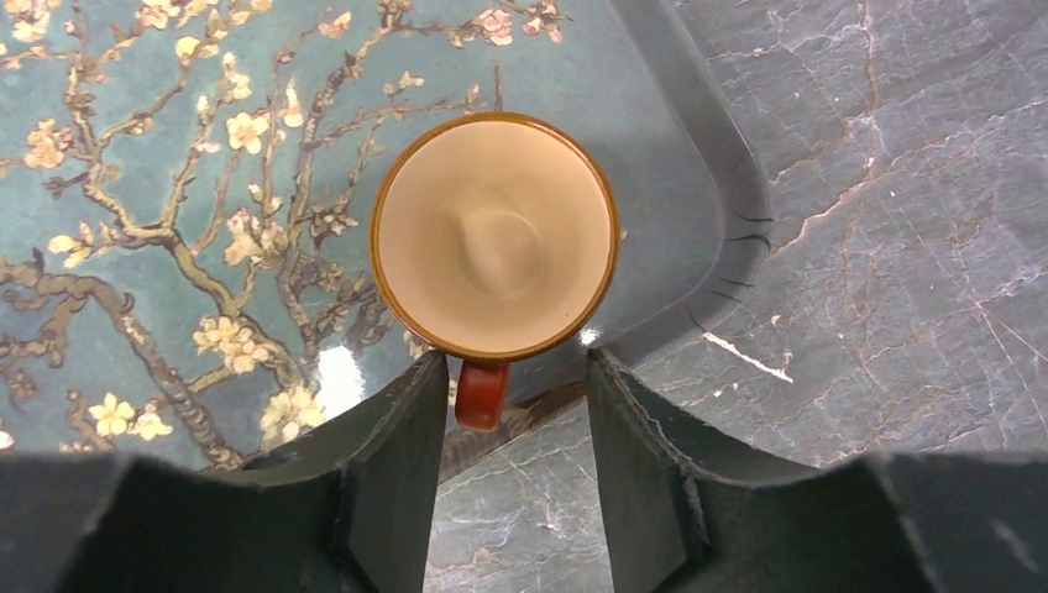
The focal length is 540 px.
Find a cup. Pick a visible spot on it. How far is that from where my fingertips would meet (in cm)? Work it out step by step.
Where the fingertips would meet: at (515, 358), depth ~ 15.0 cm
Cup: at (496, 219), depth ~ 14.6 cm
Forward = object depth - fingertip depth = 14.6 - 15.0 = -0.4 cm
Right of the fingertips ~ -0.5 cm
Down from the fingertips ~ -3.8 cm
Straight-line distance = sqrt(forward**2 + right**2 + down**2) = sqrt((-0.4)**2 + (-0.5)**2 + (-3.8)**2) = 3.9 cm
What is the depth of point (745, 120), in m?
0.198
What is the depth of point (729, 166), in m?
0.188
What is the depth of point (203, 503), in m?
0.041
